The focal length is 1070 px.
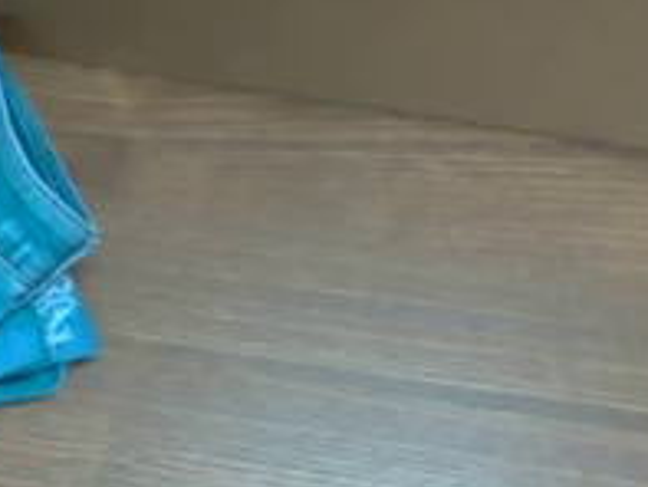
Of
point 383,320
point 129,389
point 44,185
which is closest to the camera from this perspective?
point 44,185

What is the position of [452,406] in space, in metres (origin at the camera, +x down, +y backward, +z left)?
(0.086, -0.586, -0.065)

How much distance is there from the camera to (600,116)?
24.98 inches

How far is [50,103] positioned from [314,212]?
0.168 m

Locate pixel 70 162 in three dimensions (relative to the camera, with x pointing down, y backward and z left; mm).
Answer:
(-47, -603, 147)

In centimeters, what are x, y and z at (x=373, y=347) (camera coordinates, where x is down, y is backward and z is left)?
(5.6, -59.1, -2.4)

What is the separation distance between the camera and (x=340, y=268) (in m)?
0.608

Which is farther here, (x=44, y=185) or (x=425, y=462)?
(x=425, y=462)

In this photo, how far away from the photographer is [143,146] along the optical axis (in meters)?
0.618

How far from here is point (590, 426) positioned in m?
0.595

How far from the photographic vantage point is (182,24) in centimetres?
57.8

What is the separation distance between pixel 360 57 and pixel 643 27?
0.472 ft

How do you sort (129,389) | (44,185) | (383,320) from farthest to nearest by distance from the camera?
(383,320) > (129,389) > (44,185)

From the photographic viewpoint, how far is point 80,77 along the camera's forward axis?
2.064 feet

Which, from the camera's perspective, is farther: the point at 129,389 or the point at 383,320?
the point at 383,320

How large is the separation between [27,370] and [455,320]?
0.236 m

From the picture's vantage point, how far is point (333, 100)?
640mm

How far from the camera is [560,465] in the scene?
1.913ft

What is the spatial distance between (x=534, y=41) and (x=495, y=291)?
14.0cm

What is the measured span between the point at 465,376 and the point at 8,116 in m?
0.278

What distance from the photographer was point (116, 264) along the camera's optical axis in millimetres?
583

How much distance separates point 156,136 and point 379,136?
133 mm
